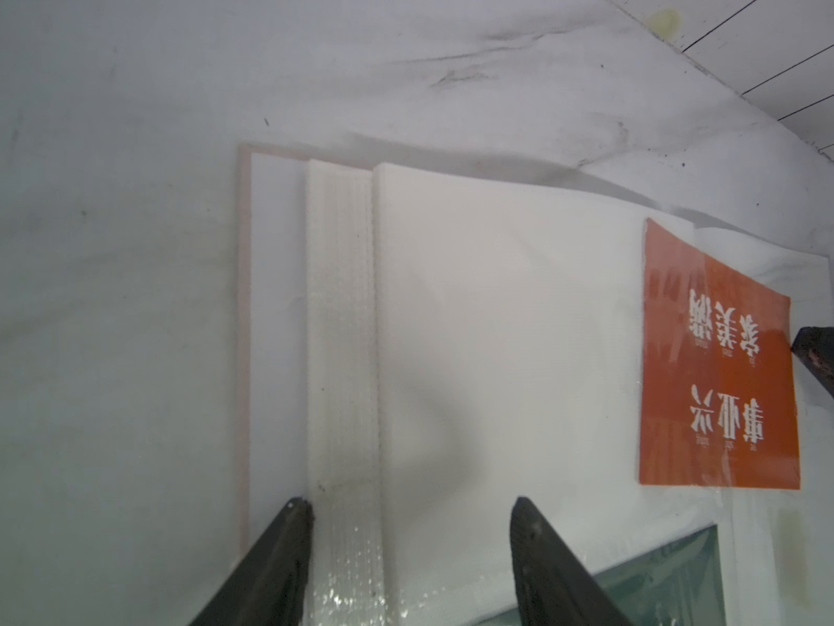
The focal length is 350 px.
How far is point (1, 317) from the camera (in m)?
0.08
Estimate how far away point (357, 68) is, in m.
0.12
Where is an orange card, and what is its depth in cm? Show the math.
Location: (719, 413)
Edges: (719, 486), (725, 265)
Apparent span = √((725 - 719)² + (486 - 265)²) = 221 px
Physical span ≈ 10.4 cm
Distance from the camera = focal length · physical span / apparent span = 350 · 10.4 / 221 = 16.5 cm
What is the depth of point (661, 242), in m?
0.16
